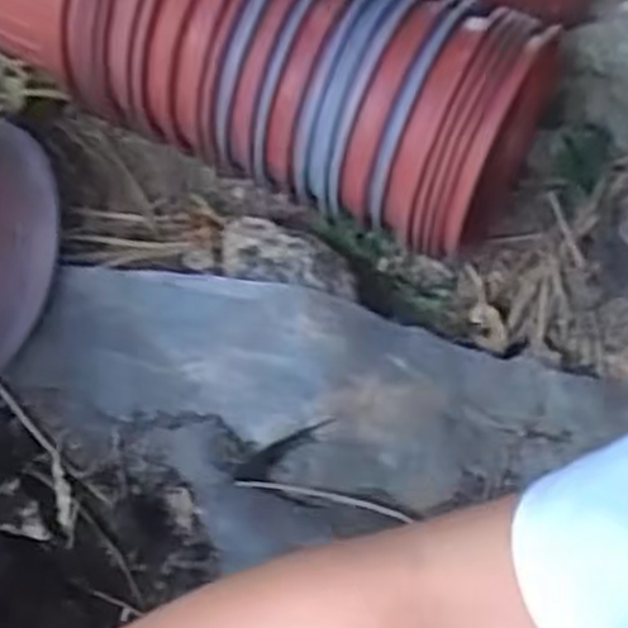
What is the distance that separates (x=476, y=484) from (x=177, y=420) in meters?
0.221

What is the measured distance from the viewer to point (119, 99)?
80.1 centimetres

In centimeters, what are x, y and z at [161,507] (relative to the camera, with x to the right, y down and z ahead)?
(-10.4, 13.1, 63.5)

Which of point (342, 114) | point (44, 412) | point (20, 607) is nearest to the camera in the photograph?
point (20, 607)

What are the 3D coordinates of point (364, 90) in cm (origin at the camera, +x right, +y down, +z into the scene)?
(3.5, -15.6, 73.3)

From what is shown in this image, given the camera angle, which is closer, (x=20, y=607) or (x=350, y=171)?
(x=20, y=607)

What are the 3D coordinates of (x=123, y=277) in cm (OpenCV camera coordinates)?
(-14.5, -2.5, 73.3)

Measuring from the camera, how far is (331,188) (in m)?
0.762

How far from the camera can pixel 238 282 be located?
2.325 ft

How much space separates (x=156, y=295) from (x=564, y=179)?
370 mm

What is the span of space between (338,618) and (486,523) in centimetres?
5.9

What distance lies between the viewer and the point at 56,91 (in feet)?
2.726

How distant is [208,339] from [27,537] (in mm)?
197

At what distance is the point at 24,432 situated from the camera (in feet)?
2.158

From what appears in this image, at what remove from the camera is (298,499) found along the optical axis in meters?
0.652

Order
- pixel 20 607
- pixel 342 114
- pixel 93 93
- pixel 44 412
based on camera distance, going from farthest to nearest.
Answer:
pixel 93 93, pixel 342 114, pixel 44 412, pixel 20 607

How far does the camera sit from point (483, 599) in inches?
11.91

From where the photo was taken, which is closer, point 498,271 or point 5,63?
point 498,271

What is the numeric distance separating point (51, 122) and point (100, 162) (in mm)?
54

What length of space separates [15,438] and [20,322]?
88mm

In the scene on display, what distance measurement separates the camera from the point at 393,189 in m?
0.769

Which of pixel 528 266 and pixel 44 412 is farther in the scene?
pixel 528 266

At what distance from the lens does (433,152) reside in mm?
747
